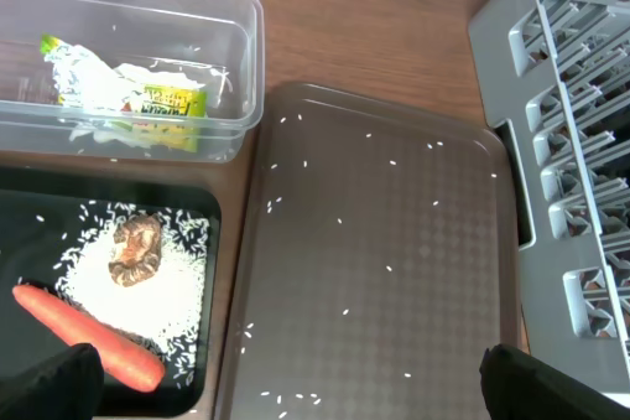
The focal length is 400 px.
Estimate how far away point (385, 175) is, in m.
0.439
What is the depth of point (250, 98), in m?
0.337
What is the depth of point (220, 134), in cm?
33.2
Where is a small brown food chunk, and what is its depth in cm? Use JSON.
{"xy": [134, 265], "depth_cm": 33.4}
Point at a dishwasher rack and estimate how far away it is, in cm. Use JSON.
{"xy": [573, 57], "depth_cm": 44.8}
